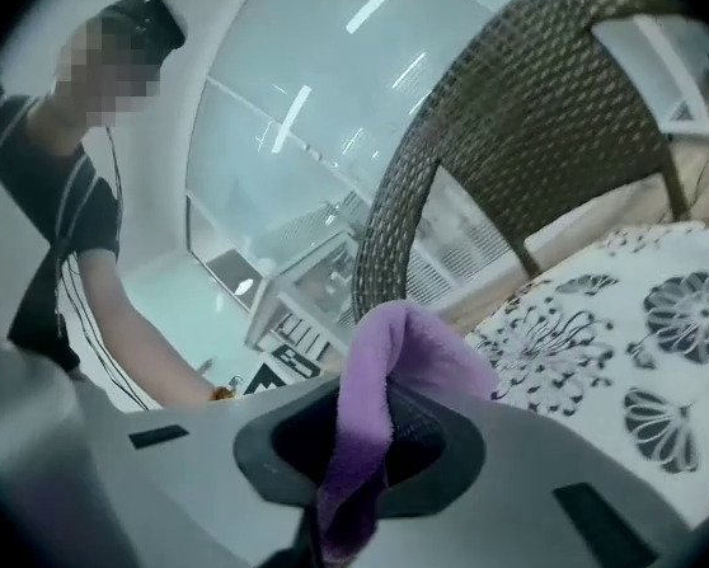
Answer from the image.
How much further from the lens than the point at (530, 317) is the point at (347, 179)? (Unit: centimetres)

The additional distance from the camera to the point at (347, 179), beyond the point at (530, 317), is 82.8 cm.

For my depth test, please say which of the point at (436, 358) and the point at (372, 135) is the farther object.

Seen from the camera, of the point at (436, 358) and the point at (372, 135) the further one is the point at (372, 135).

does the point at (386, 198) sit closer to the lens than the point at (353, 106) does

yes

